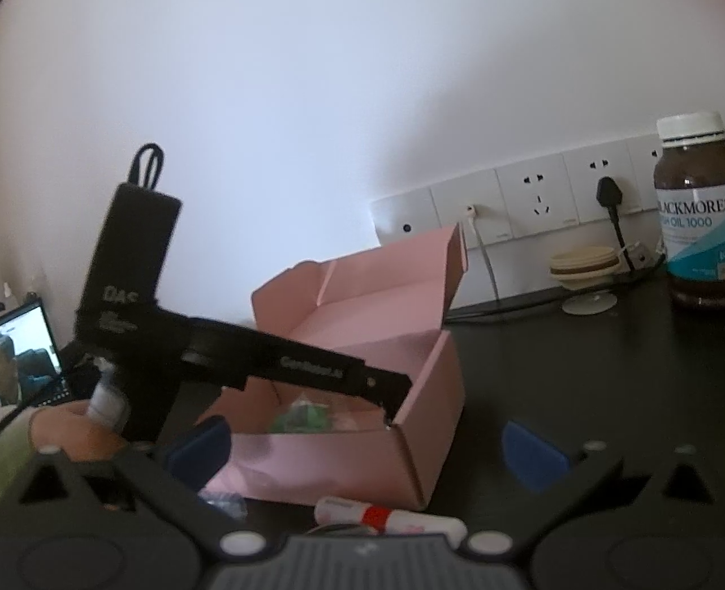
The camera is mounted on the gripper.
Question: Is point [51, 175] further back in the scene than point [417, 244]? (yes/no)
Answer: Yes

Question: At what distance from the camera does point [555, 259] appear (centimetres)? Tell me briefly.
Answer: It's 45.1 centimetres away.

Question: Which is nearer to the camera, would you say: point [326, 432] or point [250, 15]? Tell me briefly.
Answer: Point [326, 432] sits closer.

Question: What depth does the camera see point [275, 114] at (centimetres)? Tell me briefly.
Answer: Point [275, 114] sits about 55.7 centimetres away.

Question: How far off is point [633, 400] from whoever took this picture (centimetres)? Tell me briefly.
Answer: Somewhere near 21.9 centimetres.

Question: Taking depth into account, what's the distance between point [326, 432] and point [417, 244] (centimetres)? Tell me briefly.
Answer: About 25.9 centimetres.

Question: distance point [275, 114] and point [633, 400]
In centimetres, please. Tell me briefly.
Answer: roughly 55.5 centimetres

